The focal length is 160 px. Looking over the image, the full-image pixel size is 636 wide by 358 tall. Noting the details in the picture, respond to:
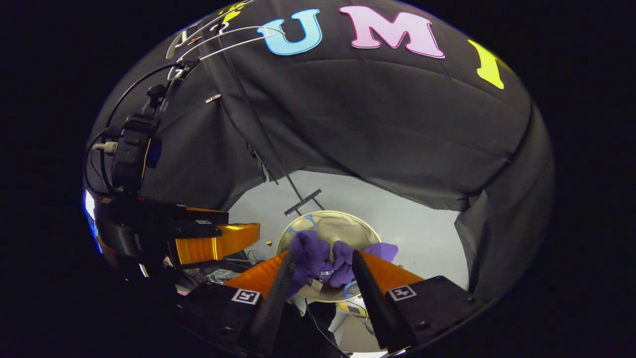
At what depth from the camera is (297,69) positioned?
1.735 ft

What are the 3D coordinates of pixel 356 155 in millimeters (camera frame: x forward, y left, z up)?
(875, -212, 178)

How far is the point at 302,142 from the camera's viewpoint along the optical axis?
1.066 metres

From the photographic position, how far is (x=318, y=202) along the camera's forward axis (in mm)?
1132

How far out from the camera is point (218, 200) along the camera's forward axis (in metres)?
1.318

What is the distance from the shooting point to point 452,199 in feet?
2.419

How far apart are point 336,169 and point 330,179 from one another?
0.322ft

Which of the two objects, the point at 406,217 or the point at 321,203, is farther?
the point at 321,203

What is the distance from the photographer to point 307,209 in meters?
1.113

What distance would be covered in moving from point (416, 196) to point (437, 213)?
0.681ft

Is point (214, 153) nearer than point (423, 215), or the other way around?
point (423, 215)

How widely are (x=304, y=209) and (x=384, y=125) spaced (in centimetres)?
81.1

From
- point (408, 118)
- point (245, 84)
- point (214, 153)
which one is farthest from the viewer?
point (214, 153)

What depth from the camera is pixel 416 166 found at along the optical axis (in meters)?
0.714

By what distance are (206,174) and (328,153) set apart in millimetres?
991

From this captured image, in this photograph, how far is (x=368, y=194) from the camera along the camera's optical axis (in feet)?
3.412

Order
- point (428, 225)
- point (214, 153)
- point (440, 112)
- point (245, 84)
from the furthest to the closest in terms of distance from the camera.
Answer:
point (214, 153), point (428, 225), point (245, 84), point (440, 112)

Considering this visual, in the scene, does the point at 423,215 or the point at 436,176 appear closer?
the point at 436,176

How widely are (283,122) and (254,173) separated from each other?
61.8 centimetres

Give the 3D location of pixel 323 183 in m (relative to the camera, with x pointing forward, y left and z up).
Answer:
(1.216, -0.030, -0.002)

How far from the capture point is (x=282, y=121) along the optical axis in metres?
0.915

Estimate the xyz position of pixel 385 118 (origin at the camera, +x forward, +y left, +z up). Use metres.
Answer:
(0.586, -0.284, 0.311)

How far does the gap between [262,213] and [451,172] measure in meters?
1.371
